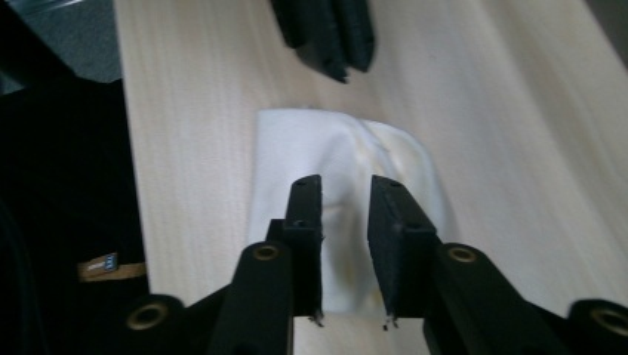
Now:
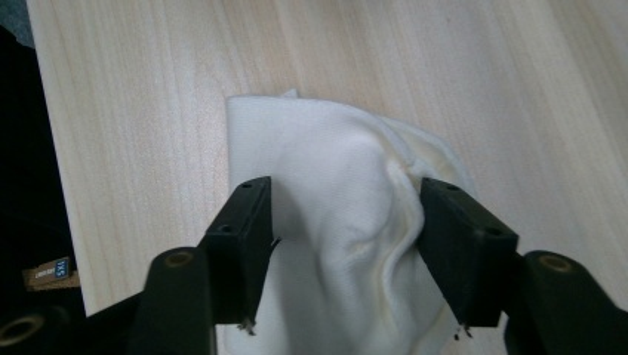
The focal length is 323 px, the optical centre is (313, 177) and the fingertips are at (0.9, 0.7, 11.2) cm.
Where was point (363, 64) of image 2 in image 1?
[369, 89]
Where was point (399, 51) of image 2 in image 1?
[395, 79]
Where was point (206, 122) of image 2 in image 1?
[245, 130]
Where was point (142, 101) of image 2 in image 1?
[200, 114]
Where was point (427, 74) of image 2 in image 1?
[416, 96]
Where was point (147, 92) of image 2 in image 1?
[204, 107]
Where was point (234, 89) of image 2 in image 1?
[269, 106]
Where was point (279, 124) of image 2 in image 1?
[291, 130]
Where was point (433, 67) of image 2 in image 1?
[421, 91]
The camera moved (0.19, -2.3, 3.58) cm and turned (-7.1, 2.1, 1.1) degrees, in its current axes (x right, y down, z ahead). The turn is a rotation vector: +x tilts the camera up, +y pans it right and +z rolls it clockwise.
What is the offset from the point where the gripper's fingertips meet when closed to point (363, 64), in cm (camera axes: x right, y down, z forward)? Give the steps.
Same point in image 1: (369, 89)
Lens distortion: small
With the camera's turn undone = (369, 89) rotated by (7.1, -2.1, -1.1) degrees = (357, 44)
Disparity in y = 44 − 64 = -20 px
Pixels from centre = 44 − 177 = -133 px
Depth = (focal length × move down − pixels from centre × move ahead) ÷ disparity = (323 × (-2.3) − (-133) × 3.58) ÷ (-20) = (-742.9 − (-476.14)) ÷ (-20) = -266.76 ÷ (-20) = 13.3 cm
Right of the camera = (x − centre x) × depth ÷ focal length = (363 − 313) × 13.3 ÷ 323 = 2.1 cm
Down from the camera = (y − centre y) × depth ÷ focal length = (64 − 177) × 13.3 ÷ 323 = -4.7 cm
Offset = (right, down, depth) − fingertips = (2.1, -4.7, 13.3) − (0.9, 0.7, 11.2) = (1.2, -5.4, 2.1) cm
Between the fingers? no
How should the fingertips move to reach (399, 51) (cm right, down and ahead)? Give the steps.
Same point in image 1: (395, 79)
Lens distortion: small
With the camera's turn undone = (395, 79) rotated by (7.1, -2.1, -1.1) degrees = (384, 33)
Disparity in y = 33 − 51 = -18 px
Pixels from centre = 33 − 177 = -144 px
Depth = (focal length × move down − pixels from centre × move ahead) ÷ disparity = (323 × (-2.3) − (-144) × 3.58) ÷ (-18) = (-742.9 − (-515.52)) ÷ (-18) = -227.38 ÷ (-18) = 12.6 cm
Right of the camera = (x − centre x) × depth ÷ focal length = (399 − 313) × 12.6 ÷ 323 = 3.4 cm
Down from the camera = (y − centre y) × depth ÷ focal length = (51 − 177) × 12.6 ÷ 323 = -4.9 cm
Offset = (right, down, depth) − fingertips = (3.4, -4.9, 12.6) − (0.9, 0.7, 11.2) = (2.5, -5.6, 1.4) cm
Between the fingers? no
